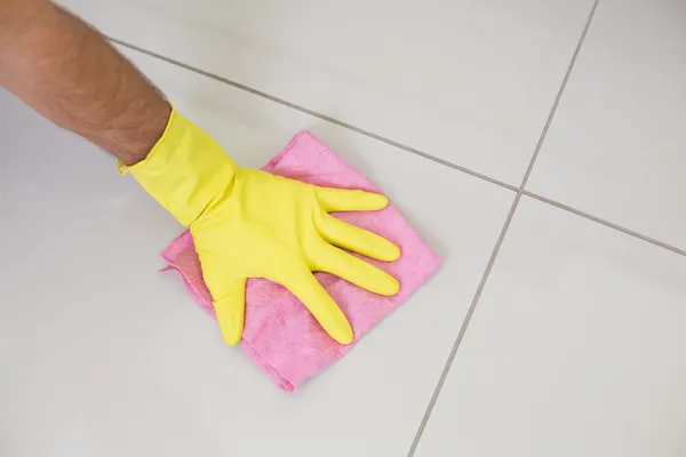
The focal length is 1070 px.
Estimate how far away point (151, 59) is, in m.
1.145
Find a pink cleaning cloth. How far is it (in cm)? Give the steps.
Location: (284, 312)
Endpoints: (249, 358), (409, 184)
Span in pixels = √((409 − 249)² + (358 − 184)²) = 236 px
Actual span ≈ 22.1 cm
Depth = focal length × actual span ÷ span in pixels = 1070 × 22.1 ÷ 236 = 100.2 cm
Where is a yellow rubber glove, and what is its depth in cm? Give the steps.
Location: (261, 229)
Endpoints: (119, 165), (389, 295)
Span in pixels = √((389 − 119)² + (295 − 165)²) = 300 px
Actual span ≈ 27.7 cm
Depth = focal length × actual span ÷ span in pixels = 1070 × 27.7 ÷ 300 = 98.8 cm
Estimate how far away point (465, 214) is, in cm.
105.6
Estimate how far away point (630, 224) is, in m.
1.050
